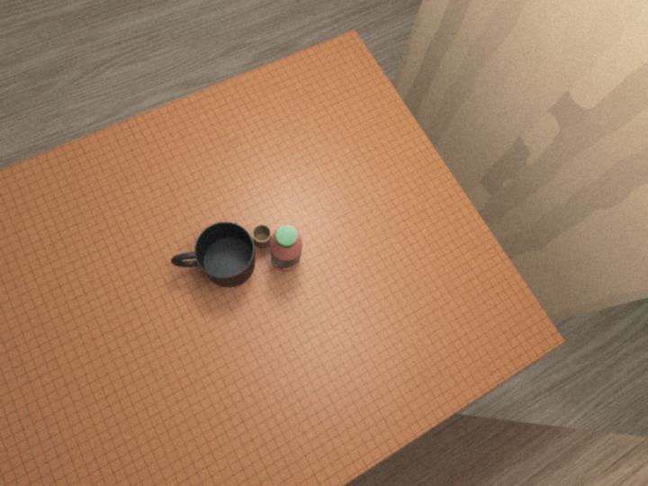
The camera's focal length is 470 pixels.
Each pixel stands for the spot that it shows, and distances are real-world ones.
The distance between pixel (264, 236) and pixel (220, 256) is 0.077 meters.
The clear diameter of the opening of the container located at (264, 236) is 0.026 meters.
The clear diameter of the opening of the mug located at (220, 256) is 0.083 meters.
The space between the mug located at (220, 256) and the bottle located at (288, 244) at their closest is 0.023 meters.
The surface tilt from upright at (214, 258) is 90°.
